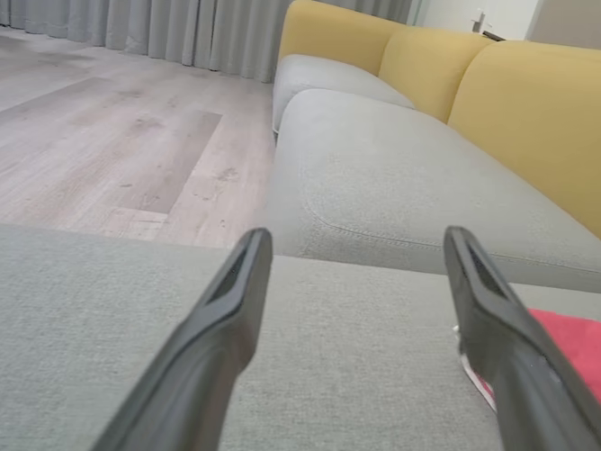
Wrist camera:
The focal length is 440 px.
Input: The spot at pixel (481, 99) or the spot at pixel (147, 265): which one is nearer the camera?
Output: spot at pixel (147, 265)
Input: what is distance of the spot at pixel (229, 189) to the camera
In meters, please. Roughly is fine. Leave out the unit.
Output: 1.4
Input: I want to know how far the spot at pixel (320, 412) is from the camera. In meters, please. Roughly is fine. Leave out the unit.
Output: 0.2
